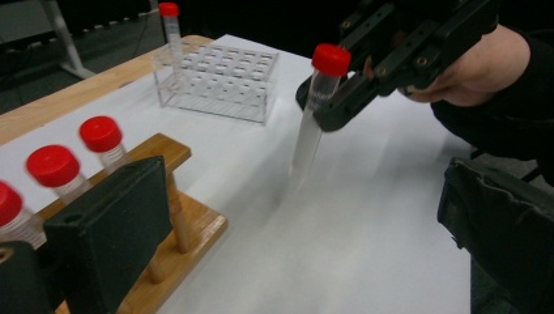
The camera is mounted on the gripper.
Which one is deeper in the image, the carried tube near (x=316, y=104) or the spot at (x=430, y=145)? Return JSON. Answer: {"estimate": "spot at (x=430, y=145)"}
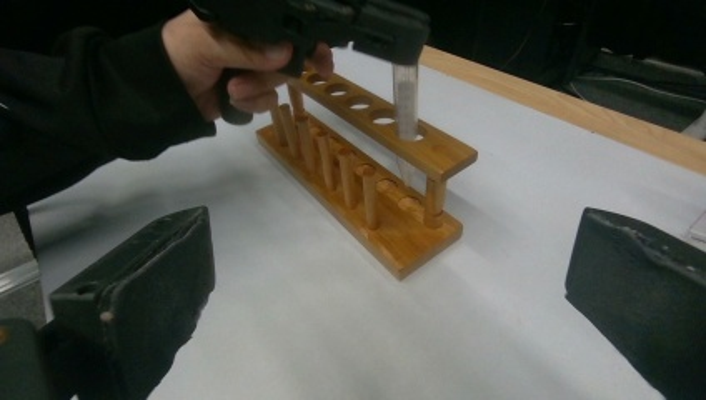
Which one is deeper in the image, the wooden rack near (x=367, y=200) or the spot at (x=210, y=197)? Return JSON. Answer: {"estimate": "spot at (x=210, y=197)"}
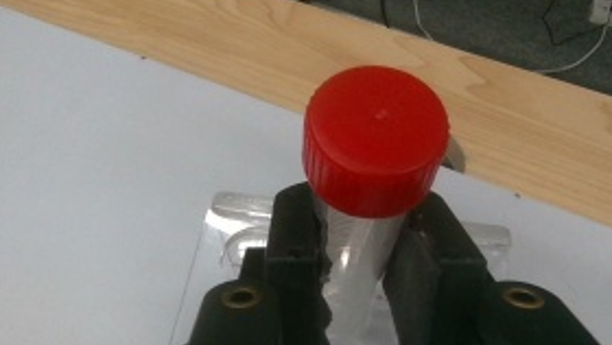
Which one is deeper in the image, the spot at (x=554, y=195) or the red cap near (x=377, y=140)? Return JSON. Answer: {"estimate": "spot at (x=554, y=195)"}
